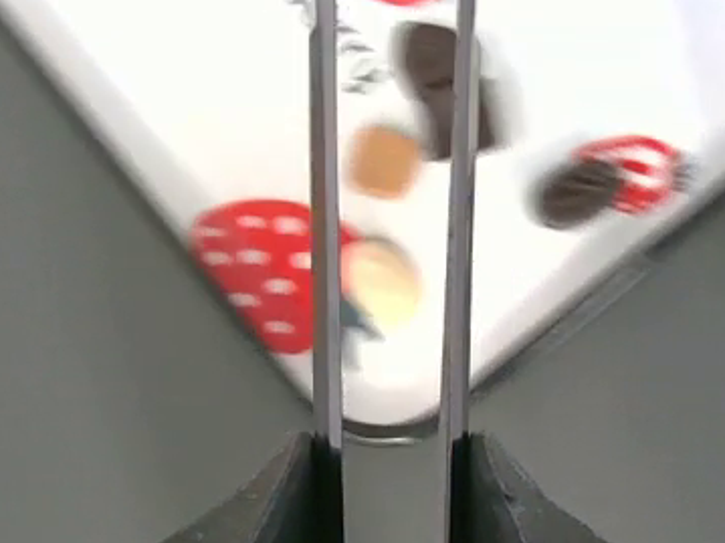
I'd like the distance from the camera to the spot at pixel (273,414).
I'd estimate 0.329 metres.
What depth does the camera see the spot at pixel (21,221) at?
I'd estimate 0.353 metres.
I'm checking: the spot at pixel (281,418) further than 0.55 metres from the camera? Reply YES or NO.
NO.
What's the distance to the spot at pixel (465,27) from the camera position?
0.315 metres or so.
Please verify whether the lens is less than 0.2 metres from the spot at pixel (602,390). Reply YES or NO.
NO.
